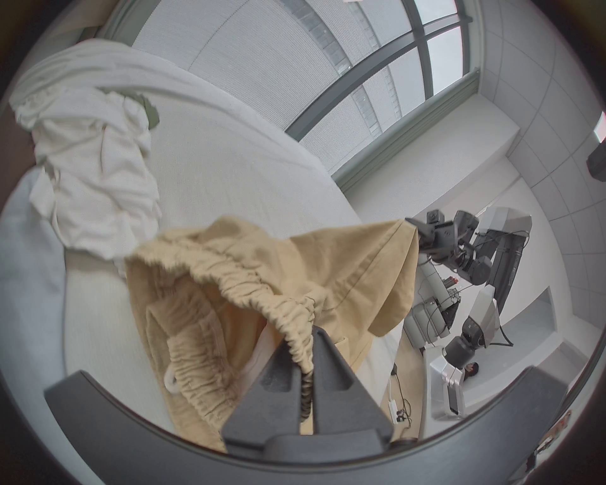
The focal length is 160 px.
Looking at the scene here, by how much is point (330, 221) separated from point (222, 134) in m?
0.421

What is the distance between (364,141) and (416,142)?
75.2 centimetres

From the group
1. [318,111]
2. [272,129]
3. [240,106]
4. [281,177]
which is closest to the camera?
[281,177]

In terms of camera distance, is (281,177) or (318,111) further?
(318,111)

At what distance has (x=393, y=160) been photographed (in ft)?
5.792

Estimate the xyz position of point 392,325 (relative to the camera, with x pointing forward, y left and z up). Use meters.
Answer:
(0.220, -0.142, -0.130)

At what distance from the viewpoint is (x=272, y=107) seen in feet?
3.378

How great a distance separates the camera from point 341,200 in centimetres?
98.0

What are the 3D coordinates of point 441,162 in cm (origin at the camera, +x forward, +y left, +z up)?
(145.0, -164.6, 95.9)

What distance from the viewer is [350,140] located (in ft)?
4.966

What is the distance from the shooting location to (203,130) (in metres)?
0.294

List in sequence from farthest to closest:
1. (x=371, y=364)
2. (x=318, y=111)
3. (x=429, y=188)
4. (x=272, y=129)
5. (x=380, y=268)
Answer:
(x=429, y=188) > (x=318, y=111) > (x=272, y=129) > (x=371, y=364) > (x=380, y=268)

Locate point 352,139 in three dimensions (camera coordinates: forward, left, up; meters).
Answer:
(1.507, -0.527, 1.085)

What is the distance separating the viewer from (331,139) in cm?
143.5

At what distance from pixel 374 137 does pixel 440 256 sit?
183.8 centimetres

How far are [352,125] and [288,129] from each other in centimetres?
63.5

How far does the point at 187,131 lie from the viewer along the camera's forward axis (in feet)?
0.819

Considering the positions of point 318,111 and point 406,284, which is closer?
point 406,284

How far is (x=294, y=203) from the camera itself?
42.7 cm

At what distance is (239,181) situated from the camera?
0.301 meters

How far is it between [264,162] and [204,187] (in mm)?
268

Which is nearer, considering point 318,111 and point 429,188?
point 318,111

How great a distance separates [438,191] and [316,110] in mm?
1589
